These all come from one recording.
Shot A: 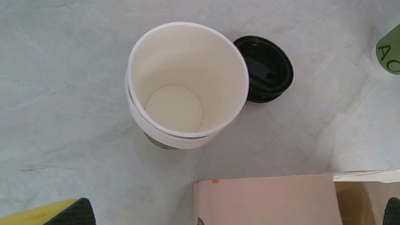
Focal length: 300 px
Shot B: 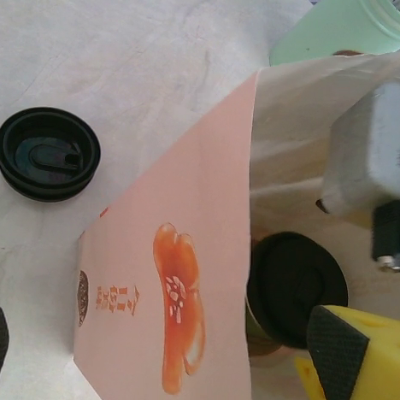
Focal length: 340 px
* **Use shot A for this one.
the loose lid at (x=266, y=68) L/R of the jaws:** Right.
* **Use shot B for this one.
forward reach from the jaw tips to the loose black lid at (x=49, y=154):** 23.2 cm.
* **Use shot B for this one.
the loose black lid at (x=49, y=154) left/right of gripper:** Left.
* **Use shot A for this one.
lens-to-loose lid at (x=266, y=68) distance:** 39.4 cm.
